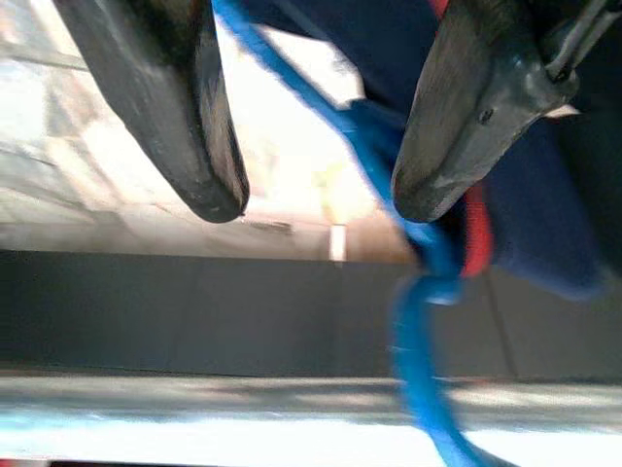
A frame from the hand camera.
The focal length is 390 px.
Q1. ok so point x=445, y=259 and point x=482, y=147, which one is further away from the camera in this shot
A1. Point x=445, y=259.

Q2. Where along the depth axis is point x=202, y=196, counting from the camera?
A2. 8 centimetres.

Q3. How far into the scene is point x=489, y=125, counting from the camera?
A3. 6 centimetres.

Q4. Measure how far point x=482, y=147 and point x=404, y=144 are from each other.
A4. 3 centimetres.

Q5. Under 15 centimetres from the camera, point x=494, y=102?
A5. Yes.

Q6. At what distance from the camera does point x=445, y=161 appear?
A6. 7 centimetres.

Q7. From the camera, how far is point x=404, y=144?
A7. 10 centimetres.

